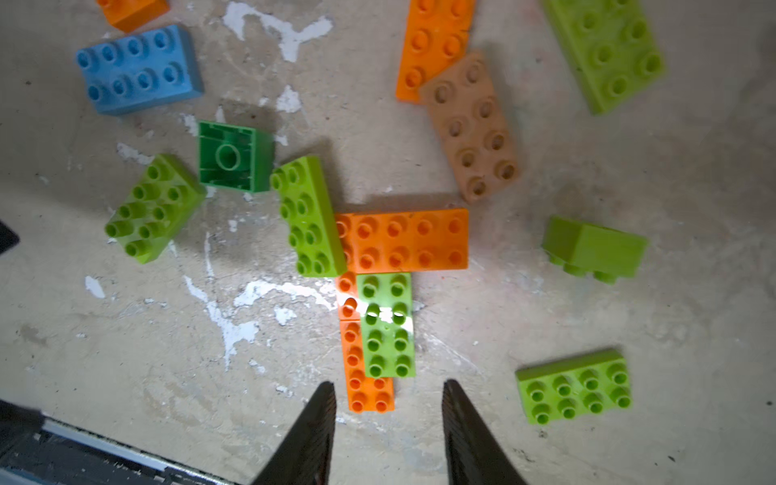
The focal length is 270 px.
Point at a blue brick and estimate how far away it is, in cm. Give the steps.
Location: (141, 71)
Edge pixels: (86, 85), (195, 58)
Size in the image = sqrt((195 - 86)**2 + (85 - 58)**2) = 112 px
Actual size ~ 6.2 cm
Depth = focal length * actual size / size in the image = 270 * 6.2 / 112 = 14.9 cm
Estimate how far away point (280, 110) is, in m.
0.160
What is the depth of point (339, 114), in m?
0.158
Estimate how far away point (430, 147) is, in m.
0.158
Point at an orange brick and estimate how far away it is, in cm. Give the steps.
Location: (400, 241)
Edge pixels: (342, 244), (467, 238)
Size in the image = sqrt((467 - 342)**2 + (244 - 238)**2) = 125 px
Actual size ~ 7.2 cm
Depth = focal length * actual size / size in the image = 270 * 7.2 / 125 = 15.6 cm
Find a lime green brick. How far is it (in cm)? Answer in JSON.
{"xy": [570, 388], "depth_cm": 16.6}
